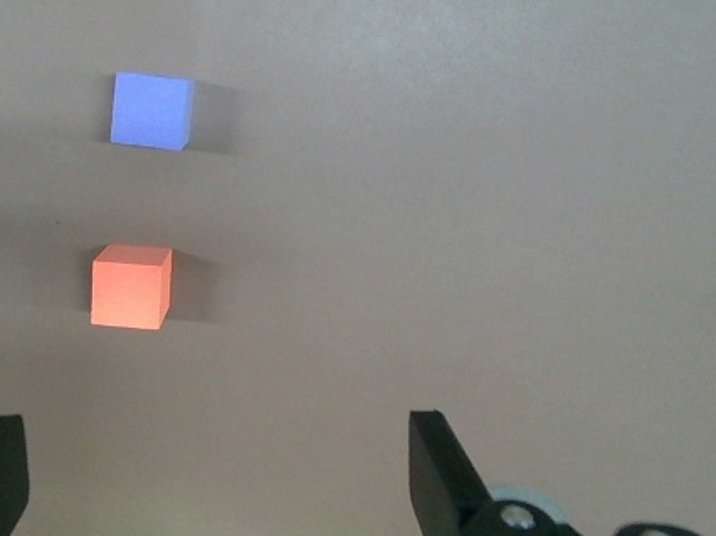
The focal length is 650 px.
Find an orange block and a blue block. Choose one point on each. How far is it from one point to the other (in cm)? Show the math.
Orange block: pixel (131, 276), depth ~ 57.4 cm
Blue block: pixel (150, 110), depth ~ 54.1 cm
Gap in the image plane ~ 14.4 cm
Depth gap = 57.4 - 54.1 = 3.3 cm
Total distance = sqrt(gap in the image plane**2 + depth gap**2) = sqrt(14.4**2 + 3.3**2) = 14.8 cm
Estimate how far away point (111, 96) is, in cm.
59.9
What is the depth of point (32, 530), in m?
0.695
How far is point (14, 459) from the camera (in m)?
0.146
